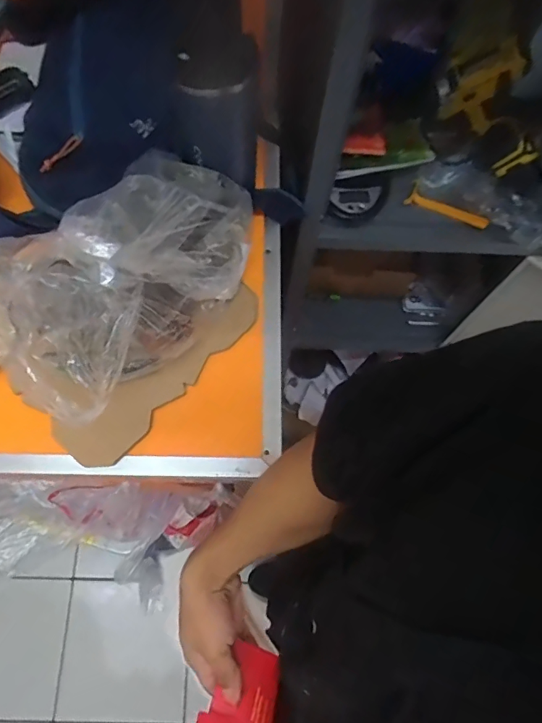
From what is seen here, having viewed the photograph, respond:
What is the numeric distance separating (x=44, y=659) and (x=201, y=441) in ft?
3.339

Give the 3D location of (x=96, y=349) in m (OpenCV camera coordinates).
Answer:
(-0.118, -0.008, 0.311)

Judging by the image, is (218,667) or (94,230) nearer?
(94,230)

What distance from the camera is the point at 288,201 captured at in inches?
22.56

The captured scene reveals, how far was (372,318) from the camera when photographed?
98.9cm

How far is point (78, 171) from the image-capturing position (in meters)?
0.534

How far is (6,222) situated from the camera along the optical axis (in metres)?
0.498

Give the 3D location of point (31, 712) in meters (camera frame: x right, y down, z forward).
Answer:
(-0.557, 0.817, 1.054)

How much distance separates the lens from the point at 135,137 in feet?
1.796

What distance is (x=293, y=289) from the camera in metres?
0.943

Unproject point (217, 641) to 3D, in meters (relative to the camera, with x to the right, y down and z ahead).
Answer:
(-0.046, 0.238, 0.394)

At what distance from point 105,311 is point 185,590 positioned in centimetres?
25.5

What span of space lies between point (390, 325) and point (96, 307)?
0.781 metres

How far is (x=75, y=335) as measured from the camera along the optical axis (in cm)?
30.3

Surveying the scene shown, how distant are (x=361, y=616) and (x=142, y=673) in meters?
1.116

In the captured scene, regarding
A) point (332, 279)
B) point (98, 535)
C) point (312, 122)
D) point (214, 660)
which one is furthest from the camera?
point (332, 279)

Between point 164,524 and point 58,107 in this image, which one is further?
point 164,524

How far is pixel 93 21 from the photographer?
57.9 centimetres

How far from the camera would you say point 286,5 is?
0.472 meters

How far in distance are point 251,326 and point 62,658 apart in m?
1.078

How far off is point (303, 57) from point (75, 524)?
69.6cm

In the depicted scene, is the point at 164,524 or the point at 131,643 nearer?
the point at 164,524

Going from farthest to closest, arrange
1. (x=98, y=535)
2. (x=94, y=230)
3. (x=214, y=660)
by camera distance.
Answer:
(x=98, y=535)
(x=214, y=660)
(x=94, y=230)
